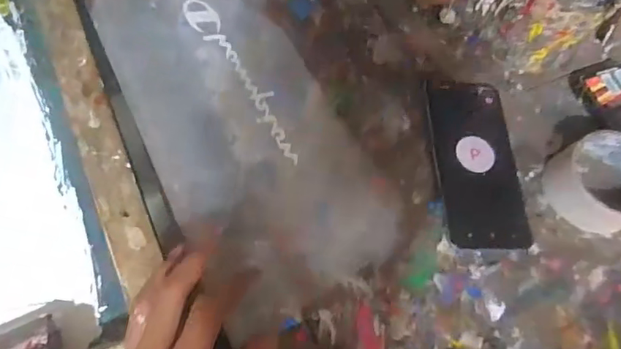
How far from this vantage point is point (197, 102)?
466 mm

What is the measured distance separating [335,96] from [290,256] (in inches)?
6.42

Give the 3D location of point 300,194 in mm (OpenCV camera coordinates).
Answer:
(-10, 17, 466)

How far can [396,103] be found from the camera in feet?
1.665

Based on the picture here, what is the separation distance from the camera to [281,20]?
518mm

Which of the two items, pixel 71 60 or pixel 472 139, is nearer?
pixel 71 60

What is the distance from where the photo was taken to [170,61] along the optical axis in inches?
18.59

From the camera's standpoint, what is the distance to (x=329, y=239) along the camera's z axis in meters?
0.457

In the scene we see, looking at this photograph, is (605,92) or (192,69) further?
(605,92)

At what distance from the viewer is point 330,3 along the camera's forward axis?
1.744 ft

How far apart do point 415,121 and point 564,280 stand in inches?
7.13

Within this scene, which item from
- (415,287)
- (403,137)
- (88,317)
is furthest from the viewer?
(403,137)

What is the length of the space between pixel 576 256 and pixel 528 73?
0.179 metres

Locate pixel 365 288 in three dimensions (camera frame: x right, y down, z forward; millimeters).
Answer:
(43, 94, 444)

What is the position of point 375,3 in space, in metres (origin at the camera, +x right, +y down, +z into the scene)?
(0.066, -0.178, 0.543)

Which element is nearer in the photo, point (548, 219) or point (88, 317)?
point (88, 317)

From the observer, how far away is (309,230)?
17.93 inches

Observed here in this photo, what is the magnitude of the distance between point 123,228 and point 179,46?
0.618 feet

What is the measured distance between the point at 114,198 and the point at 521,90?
40.5cm

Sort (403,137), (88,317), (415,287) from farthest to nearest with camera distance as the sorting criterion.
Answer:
(403,137) → (415,287) → (88,317)

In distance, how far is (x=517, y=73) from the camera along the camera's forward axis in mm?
539

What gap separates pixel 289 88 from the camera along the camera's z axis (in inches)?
19.61

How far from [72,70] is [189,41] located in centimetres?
11.6
